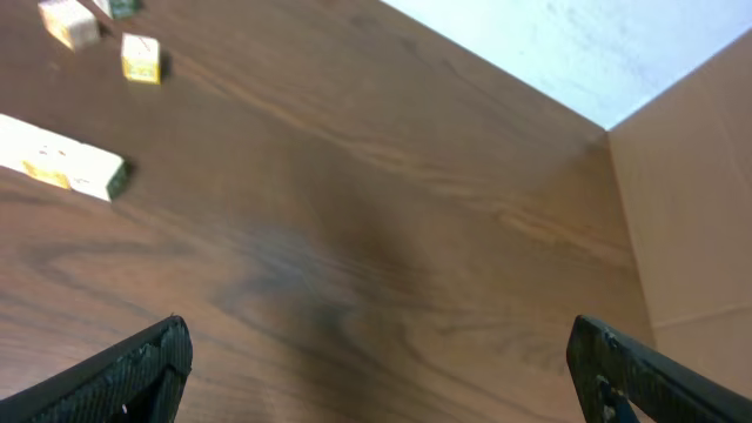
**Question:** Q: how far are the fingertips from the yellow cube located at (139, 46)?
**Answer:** It's 41.2 cm.

